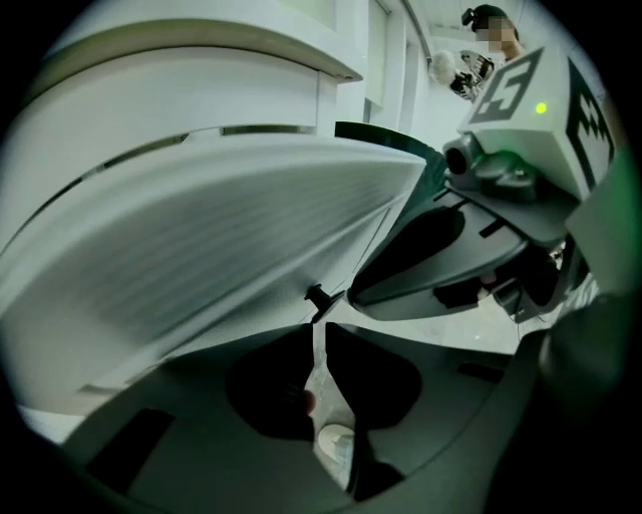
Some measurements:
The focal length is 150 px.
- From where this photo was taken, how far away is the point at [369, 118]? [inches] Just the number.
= 56.7
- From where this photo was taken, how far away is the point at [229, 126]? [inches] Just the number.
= 4.5
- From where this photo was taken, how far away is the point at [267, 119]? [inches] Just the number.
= 5.5
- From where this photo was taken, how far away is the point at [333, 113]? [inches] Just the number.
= 7.9
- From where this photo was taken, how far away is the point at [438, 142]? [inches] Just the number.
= 67.2
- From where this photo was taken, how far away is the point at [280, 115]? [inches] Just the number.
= 5.8
